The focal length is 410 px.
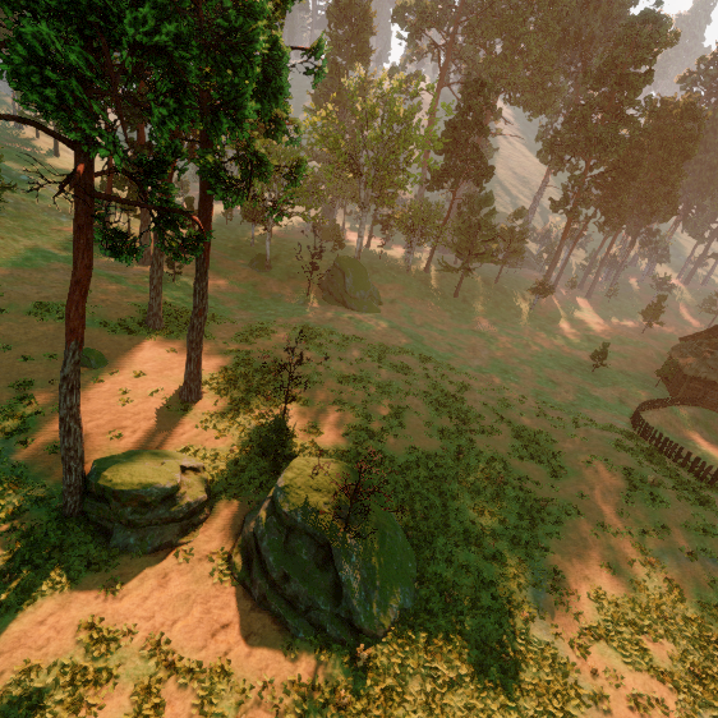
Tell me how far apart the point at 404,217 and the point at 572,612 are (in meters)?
49.9

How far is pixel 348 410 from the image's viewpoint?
28.1 metres

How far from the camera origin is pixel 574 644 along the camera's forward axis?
16582 mm

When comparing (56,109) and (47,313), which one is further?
(47,313)

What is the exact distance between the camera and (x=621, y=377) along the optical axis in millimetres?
46039

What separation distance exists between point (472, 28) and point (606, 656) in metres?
73.7

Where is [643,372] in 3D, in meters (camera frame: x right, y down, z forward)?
(33.58, 1.63, 49.40)

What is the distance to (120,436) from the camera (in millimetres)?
21192

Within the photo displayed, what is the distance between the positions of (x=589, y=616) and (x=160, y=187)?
24.2 m

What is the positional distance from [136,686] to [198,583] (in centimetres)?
368

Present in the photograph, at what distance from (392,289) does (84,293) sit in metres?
43.8

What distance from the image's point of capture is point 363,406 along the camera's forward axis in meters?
28.9

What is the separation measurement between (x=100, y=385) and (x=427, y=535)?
67.3ft

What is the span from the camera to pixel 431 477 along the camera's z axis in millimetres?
23939

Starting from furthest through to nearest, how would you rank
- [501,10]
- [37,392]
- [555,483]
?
[501,10], [555,483], [37,392]

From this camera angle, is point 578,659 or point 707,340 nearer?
point 578,659

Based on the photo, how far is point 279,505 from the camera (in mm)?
16058

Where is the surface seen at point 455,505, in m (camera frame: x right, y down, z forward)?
(5.19, 7.94, 22.22)

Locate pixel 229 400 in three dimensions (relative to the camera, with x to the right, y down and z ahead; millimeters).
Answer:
(-8440, 2714, 26253)

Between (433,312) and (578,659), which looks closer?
(578,659)

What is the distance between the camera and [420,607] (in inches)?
651

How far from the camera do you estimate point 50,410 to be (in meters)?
21.2

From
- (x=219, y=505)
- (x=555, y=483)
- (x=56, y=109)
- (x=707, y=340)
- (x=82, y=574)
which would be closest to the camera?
(x=56, y=109)
